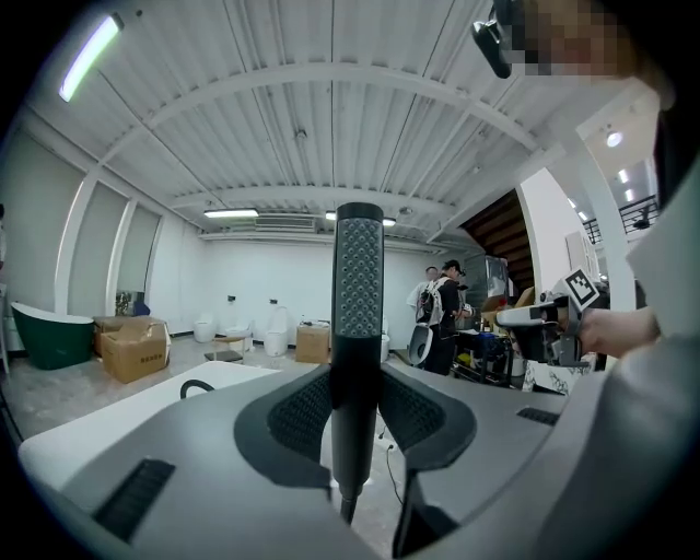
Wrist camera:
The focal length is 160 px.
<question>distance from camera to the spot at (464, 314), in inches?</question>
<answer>68.9 in</answer>
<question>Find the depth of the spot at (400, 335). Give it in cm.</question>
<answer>396.1 cm</answer>
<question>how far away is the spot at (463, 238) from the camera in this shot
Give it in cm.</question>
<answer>355.7 cm</answer>
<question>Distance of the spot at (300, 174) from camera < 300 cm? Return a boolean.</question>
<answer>True</answer>
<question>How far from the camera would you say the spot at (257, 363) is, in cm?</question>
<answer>250.3 cm</answer>
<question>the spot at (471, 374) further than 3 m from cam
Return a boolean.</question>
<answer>False</answer>
